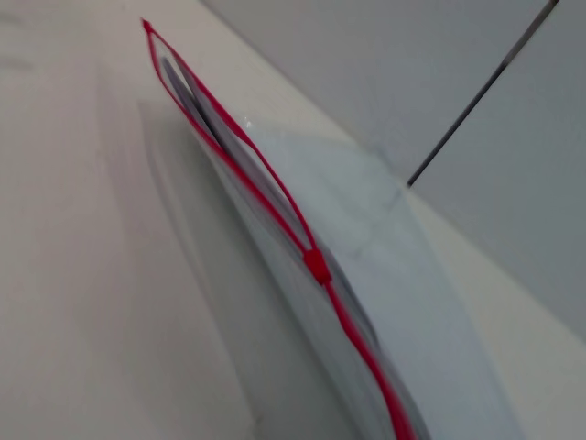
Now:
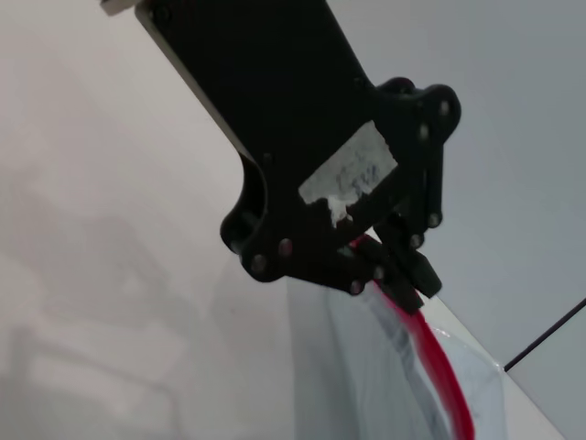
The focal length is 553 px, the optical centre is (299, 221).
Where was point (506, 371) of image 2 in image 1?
[410, 186]
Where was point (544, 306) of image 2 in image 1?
[437, 113]
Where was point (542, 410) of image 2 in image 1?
[446, 218]
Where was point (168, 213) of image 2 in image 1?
[4, 63]
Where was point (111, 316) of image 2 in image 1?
out of view
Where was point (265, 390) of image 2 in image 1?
[145, 232]
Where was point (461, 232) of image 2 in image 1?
[349, 50]
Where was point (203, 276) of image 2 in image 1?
[57, 126]
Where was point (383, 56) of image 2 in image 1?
out of view
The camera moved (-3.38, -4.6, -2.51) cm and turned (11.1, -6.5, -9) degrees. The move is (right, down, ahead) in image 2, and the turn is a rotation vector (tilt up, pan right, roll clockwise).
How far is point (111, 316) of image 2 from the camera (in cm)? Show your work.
In image 1: out of view, so can't triangulate
Depth by eye ≈ 31.7 cm
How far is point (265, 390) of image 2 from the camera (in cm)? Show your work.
In image 1: (145, 232)
Lens distortion: small
Corrected for the turn = (145, 232) rotated by (-11.1, 6.5, 9) degrees = (200, 319)
Disparity in y = 319 − 390 = -71 px
Pixels from centre = 319 − 221 = 98 px
Depth = (focal length × move down − pixels from centre × move ahead) ÷ disparity = (553 × (-4.6) − 98 × (-2.51)) ÷ (-71) = (-2543.8 − (-245.98)) ÷ (-71) = -2297.82 ÷ (-71) = 32.4 cm
